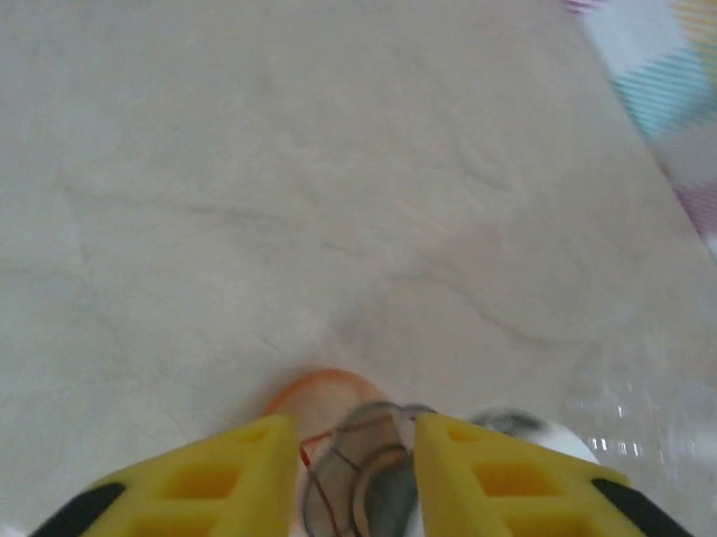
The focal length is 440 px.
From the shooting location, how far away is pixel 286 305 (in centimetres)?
29.4

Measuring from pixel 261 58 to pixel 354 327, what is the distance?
7.75 inches

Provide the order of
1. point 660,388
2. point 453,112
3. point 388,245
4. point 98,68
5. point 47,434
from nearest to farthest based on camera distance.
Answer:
point 47,434 → point 98,68 → point 388,245 → point 453,112 → point 660,388

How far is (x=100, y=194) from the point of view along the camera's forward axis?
0.801 ft

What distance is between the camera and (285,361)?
0.955 feet

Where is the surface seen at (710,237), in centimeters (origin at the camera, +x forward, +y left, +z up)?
(59.4, -49.0, 4.4)

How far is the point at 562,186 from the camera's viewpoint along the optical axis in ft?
1.481

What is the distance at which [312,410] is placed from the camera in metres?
0.298

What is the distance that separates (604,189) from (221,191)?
42.3 cm

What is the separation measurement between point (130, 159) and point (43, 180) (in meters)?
0.045

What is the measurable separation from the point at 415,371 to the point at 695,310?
465 mm

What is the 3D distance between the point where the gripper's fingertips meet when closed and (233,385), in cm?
19.8

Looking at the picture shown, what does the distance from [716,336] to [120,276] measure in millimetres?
726

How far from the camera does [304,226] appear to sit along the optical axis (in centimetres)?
30.4

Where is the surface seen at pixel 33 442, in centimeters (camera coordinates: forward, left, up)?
(22.2, 16.2, -8.8)

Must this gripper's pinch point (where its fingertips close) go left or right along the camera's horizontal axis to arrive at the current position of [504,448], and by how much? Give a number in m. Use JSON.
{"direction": "right", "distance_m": 0.024}

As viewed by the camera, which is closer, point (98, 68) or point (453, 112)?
point (98, 68)

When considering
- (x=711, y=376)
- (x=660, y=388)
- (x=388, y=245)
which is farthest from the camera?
(x=711, y=376)

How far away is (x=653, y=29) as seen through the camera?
460 mm

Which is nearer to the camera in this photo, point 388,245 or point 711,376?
point 388,245

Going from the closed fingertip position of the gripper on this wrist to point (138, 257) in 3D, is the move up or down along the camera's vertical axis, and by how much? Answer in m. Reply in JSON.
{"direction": "up", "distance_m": 0.042}

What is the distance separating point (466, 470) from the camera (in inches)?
2.59

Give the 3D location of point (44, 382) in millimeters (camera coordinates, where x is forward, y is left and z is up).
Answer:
(225, 159, -58)

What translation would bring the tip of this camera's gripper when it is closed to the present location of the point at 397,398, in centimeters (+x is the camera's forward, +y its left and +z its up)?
(24.0, -3.3, -6.2)

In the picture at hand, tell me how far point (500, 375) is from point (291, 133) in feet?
0.882

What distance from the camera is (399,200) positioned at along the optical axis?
347 mm
